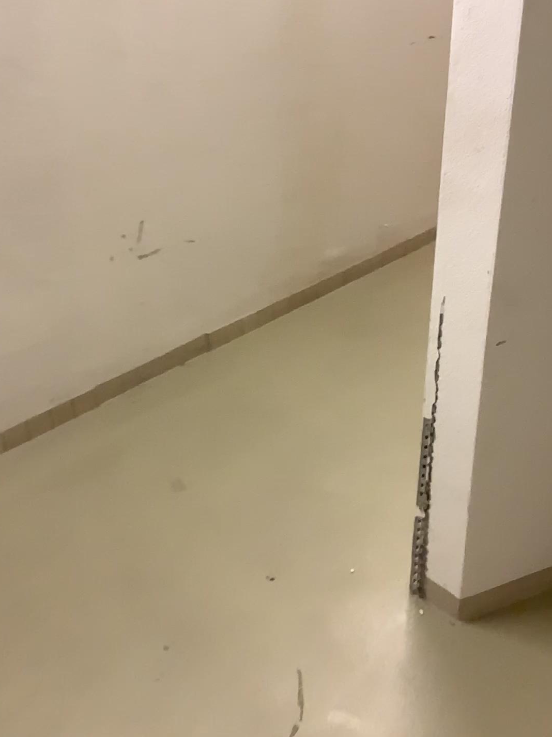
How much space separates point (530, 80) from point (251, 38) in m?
1.43

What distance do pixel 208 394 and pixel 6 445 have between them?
600 mm

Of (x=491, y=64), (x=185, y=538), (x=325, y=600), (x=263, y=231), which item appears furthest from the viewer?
(x=263, y=231)

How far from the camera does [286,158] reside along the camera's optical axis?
2715 mm

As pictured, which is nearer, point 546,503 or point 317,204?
point 546,503

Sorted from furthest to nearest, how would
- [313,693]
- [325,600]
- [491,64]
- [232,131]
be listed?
[232,131]
[325,600]
[313,693]
[491,64]

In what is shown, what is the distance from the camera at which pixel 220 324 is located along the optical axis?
9.14ft

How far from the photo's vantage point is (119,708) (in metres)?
1.62

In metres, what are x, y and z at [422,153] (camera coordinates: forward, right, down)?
(3.27, 0.58, -0.85)

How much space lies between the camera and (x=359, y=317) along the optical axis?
2.93 metres

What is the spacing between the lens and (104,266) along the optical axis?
2.35 meters

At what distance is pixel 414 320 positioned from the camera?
2892 mm

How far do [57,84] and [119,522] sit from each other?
43.0 inches

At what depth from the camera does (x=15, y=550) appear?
199cm

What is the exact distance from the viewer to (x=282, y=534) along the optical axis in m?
2.01

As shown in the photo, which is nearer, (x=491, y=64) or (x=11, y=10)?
(x=491, y=64)

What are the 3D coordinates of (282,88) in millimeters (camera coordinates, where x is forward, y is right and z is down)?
(2580, 20, -882)

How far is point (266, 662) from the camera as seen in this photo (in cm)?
170

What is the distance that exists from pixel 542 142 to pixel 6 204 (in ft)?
4.42

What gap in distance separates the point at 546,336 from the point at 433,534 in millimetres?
493

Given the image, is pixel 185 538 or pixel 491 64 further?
pixel 185 538

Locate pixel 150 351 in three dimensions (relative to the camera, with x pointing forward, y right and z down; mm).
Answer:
(2601, -393, -52)

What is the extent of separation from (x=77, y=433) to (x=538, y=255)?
148 centimetres
